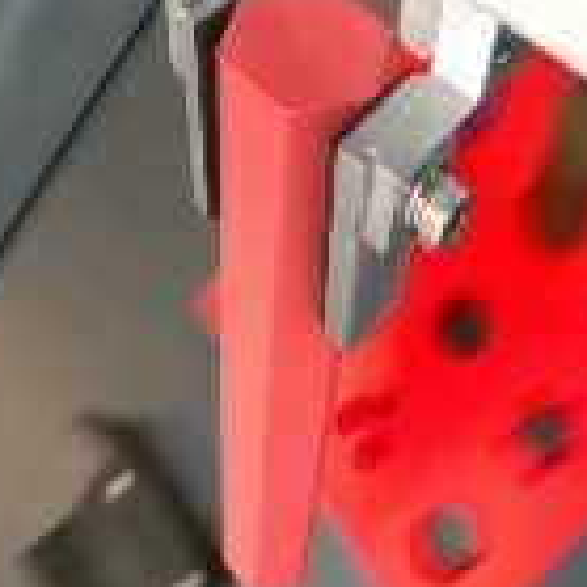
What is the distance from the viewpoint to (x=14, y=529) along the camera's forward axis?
50.0 cm

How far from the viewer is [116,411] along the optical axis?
1.619ft

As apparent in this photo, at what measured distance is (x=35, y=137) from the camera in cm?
52.7

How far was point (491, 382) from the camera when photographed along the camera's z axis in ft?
1.254

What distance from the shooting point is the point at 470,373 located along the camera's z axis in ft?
1.266

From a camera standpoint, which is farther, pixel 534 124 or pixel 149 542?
pixel 149 542

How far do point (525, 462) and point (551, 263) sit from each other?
0.283ft

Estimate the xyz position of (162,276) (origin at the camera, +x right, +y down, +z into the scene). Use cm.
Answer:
(-10.0, -0.9, 50.1)

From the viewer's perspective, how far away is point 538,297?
0.383 m

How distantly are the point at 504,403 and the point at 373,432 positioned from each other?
7.6 cm

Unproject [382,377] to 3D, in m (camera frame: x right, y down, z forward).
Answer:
(0.053, 0.039, 0.398)

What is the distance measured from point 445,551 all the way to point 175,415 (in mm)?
203

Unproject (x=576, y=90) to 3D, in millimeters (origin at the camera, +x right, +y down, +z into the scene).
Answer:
(122, -65, 297)

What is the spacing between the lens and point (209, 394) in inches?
18.77

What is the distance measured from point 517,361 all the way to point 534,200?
68 mm

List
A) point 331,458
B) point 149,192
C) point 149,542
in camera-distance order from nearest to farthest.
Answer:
1. point 331,458
2. point 149,542
3. point 149,192

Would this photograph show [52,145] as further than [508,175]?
Yes

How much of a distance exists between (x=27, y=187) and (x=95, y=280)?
0.279 feet

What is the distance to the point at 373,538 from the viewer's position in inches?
15.13

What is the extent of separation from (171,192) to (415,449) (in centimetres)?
24.3

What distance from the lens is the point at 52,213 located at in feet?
1.753

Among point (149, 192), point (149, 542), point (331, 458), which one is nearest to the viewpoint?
point (331, 458)

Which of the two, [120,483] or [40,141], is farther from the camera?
[40,141]
